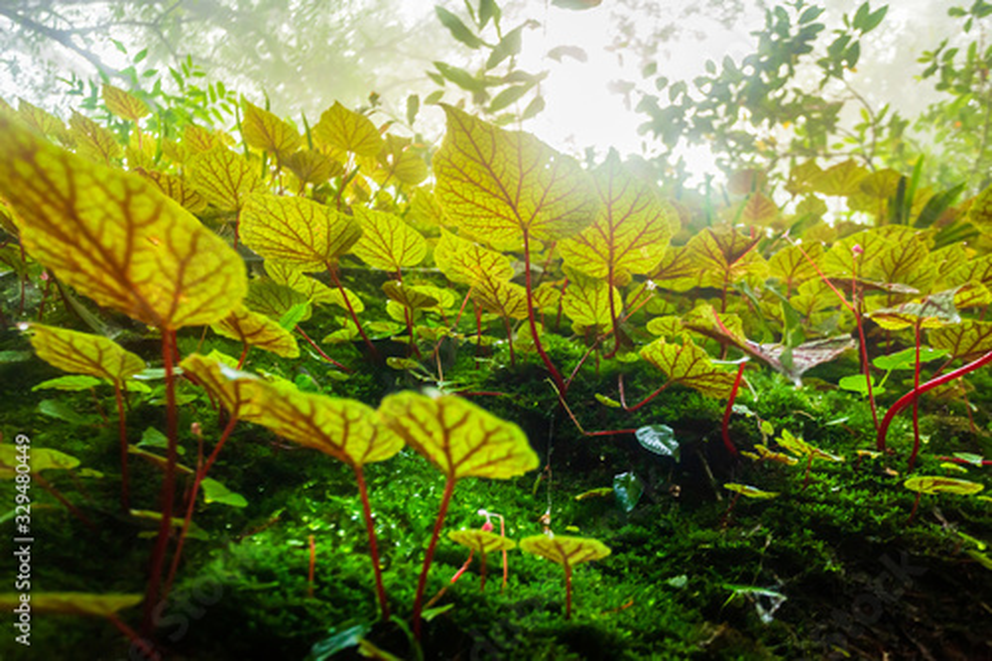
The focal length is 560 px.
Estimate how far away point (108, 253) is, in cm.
11.9
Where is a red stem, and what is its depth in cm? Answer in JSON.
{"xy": [165, 489], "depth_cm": 14.0}
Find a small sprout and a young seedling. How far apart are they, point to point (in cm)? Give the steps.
Small sprout: at (566, 554), depth ≈ 15.2 cm
Young seedling: at (455, 451), depth ≈ 12.7 cm
Difference across the image ≈ 4.3 cm
Depth difference = 15.2 - 12.7 = 2.5 cm
Total distance = sqrt(difference across the image^2 + depth difference^2) = sqrt(4.3^2 + 2.5^2) = 5.0 cm
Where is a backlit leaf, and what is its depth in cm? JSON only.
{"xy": [508, 183], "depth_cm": 20.2}
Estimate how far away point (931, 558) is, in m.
0.200
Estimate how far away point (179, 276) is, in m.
0.123
